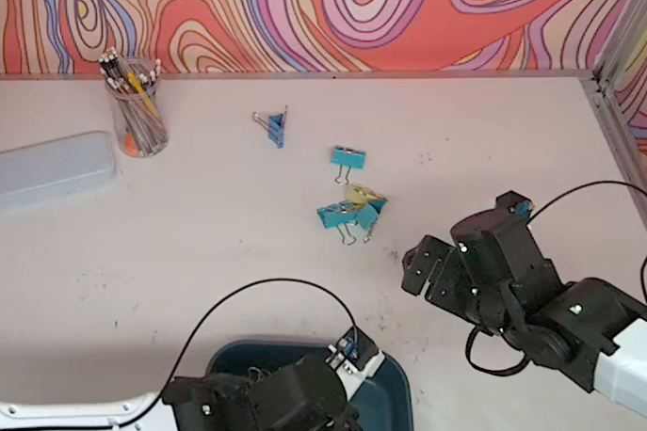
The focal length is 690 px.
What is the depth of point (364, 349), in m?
0.678
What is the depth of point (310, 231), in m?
1.022
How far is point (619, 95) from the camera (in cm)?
125.4
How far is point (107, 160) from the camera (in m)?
1.080
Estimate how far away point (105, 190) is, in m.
1.079
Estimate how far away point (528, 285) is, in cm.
61.2
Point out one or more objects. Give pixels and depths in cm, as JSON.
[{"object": "glass pencil cup", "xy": [140, 113], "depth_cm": 105.4}, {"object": "translucent plastic case", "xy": [48, 169], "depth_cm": 108.6}]
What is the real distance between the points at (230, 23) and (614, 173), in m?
0.671
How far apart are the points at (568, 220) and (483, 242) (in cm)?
16.2
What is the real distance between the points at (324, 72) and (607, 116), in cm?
50.2
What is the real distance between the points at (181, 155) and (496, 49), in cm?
59.6
